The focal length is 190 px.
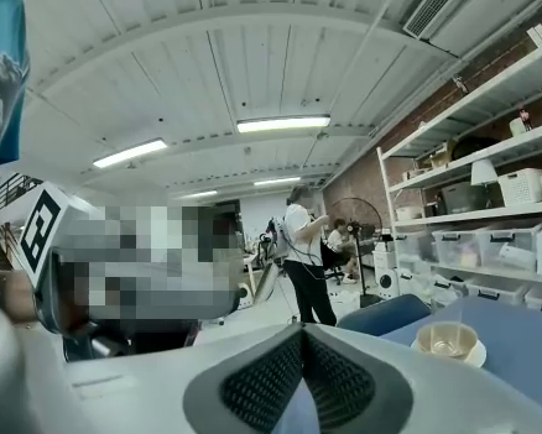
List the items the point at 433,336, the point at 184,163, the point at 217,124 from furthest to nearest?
1. the point at 184,163
2. the point at 217,124
3. the point at 433,336

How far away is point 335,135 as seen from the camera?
3.00 m

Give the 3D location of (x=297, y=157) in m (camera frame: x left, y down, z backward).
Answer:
(-0.601, -1.410, -4.313)

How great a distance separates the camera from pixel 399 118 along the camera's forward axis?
214.1cm

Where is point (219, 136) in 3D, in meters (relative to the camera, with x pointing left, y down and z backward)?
(0.867, -1.326, -3.019)

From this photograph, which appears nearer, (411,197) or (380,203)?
(411,197)

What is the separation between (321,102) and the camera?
235.6cm

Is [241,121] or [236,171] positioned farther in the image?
[236,171]

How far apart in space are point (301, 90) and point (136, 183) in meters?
4.14

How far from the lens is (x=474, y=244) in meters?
0.83

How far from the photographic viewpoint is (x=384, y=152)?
2.75m

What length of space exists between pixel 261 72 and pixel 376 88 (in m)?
1.51

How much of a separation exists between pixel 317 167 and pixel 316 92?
2.90 metres

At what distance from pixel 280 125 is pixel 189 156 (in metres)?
2.13

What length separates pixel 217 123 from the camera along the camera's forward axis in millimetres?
2661

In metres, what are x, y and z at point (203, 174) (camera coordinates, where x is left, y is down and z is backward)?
(1.680, -1.046, -4.614)

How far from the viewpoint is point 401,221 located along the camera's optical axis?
69.09 inches

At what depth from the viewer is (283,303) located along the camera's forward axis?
107.95 inches

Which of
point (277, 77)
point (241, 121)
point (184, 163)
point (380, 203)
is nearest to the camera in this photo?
point (277, 77)

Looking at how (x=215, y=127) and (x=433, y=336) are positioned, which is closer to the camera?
(x=433, y=336)

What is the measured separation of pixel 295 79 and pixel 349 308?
2.73 m

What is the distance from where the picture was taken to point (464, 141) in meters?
0.87

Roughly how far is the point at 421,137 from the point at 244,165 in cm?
369.6
